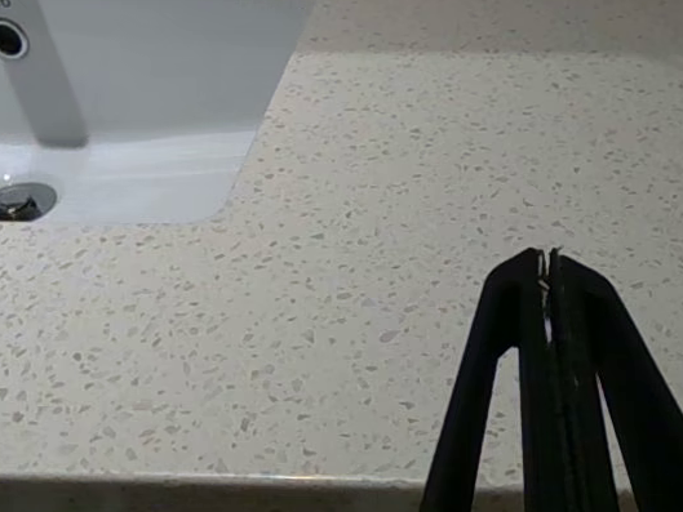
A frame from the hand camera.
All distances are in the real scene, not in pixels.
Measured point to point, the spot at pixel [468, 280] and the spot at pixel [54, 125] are 40.8 cm apart.
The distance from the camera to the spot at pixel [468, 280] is 26.9 cm.
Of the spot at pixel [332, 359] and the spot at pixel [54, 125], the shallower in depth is the spot at pixel [332, 359].
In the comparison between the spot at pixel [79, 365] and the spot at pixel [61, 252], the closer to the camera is the spot at pixel [79, 365].
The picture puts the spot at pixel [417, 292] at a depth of 26.8 cm.
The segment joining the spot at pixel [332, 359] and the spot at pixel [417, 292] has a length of 3.8 cm.
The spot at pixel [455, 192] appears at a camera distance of 30.8 cm.
